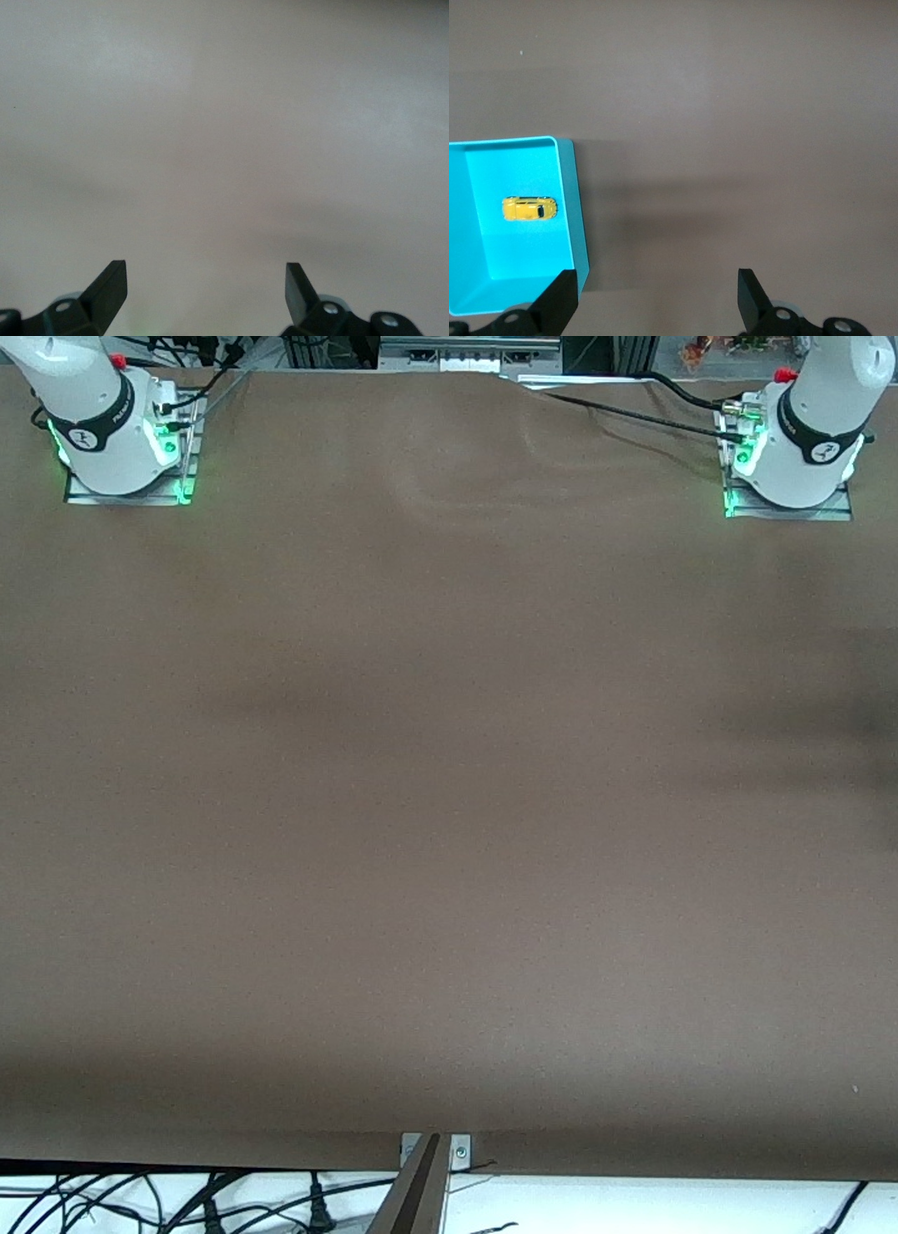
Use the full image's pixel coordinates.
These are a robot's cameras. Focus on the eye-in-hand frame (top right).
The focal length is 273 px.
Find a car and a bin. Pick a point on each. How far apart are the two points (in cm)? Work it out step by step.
Car: at (529, 208), depth ~ 54.6 cm
Bin: at (568, 203), depth ~ 49.2 cm
Difference across the image ~ 10.1 cm
Depth difference = 54.6 - 49.2 = 5.4 cm
Distance = sqrt(difference across the image**2 + depth difference**2) = sqrt(10.1**2 + 5.4**2) = 11.5 cm
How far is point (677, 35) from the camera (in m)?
0.53
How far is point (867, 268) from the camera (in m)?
0.62
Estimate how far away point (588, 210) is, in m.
0.59
